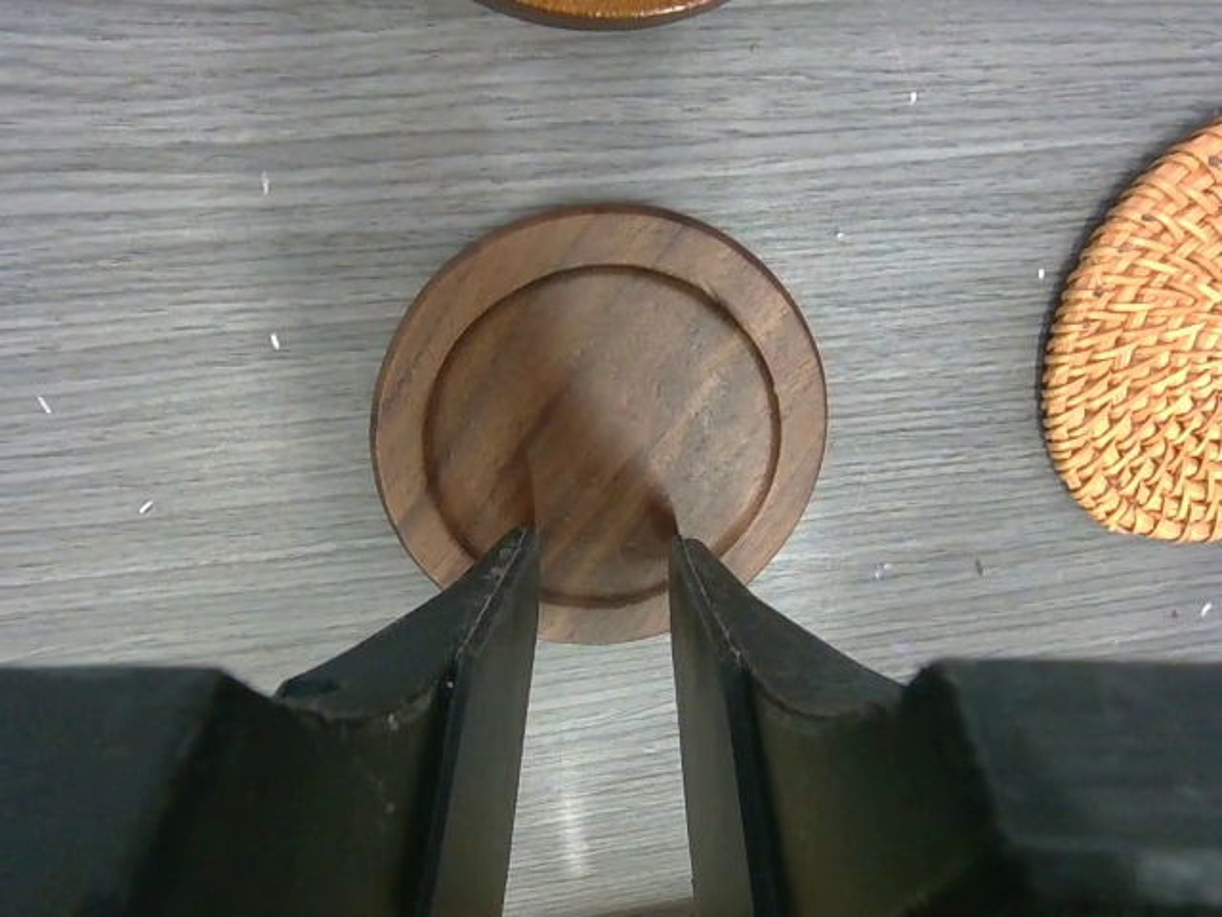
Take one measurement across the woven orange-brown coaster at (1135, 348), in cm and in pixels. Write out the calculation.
True span ≈ 7.7 cm
Edge pixels: (1132, 188), (1132, 532)
Span in the image = 532 - 188 = 344 px
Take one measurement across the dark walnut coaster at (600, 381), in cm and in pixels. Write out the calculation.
True span ≈ 8.8 cm
Edge pixels: (405, 316), (796, 523)
Span in the image = sqrt((796 - 405)^2 + (523 - 316)^2) = 442 px
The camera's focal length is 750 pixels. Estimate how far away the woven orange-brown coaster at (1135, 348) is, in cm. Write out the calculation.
Depth = focal length * true span / span in the image = 750 * 7.7 / 344 = 16.8 cm
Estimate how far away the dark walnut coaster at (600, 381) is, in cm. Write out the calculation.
Depth = focal length * true span / span in the image = 750 * 8.8 / 442 = 14.9 cm
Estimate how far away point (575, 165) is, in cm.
13.3
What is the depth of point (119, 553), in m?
0.15
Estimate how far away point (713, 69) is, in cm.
13.1
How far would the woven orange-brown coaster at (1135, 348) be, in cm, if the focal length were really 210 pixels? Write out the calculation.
Depth = focal length * true span / span in the image = 210 * 7.7 / 344 = 4.7 cm
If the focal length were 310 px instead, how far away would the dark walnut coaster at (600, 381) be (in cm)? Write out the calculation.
Depth = focal length * true span / span in the image = 310 * 8.8 / 442 = 6.2 cm
